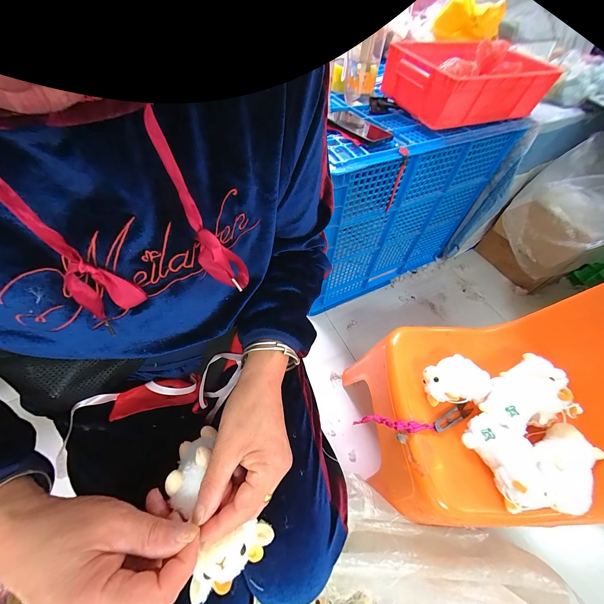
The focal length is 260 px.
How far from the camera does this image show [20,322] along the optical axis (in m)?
0.214

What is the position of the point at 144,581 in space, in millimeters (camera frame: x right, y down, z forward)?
(-104, 185, 169)

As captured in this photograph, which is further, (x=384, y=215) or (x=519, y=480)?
(x=384, y=215)

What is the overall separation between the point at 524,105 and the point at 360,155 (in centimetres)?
46.7

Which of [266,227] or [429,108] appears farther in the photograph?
[429,108]

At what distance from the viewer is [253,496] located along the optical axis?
0.212 m

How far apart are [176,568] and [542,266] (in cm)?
118.9

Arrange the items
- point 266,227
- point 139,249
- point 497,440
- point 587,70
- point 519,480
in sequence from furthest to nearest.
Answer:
point 587,70 > point 497,440 > point 519,480 > point 266,227 > point 139,249

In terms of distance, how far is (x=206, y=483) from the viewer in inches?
8.64

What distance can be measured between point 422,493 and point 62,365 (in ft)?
1.672

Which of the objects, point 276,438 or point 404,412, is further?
point 404,412

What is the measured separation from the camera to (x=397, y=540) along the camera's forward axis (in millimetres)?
459

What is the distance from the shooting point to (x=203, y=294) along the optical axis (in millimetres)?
274

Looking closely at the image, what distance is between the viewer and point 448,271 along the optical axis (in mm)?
1082

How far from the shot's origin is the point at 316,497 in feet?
0.892

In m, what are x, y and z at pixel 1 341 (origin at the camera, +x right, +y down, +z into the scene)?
(-0.267, 0.035, 0.227)

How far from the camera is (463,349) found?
1.691ft

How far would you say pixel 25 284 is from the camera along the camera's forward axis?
0.614ft

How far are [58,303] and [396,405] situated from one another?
0.479m

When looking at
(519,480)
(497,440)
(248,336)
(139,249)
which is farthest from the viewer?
(497,440)

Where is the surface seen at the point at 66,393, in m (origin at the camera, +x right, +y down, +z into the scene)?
(-0.262, 0.102, 0.285)

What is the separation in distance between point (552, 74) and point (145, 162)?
885 mm

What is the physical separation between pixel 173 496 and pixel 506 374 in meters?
0.554
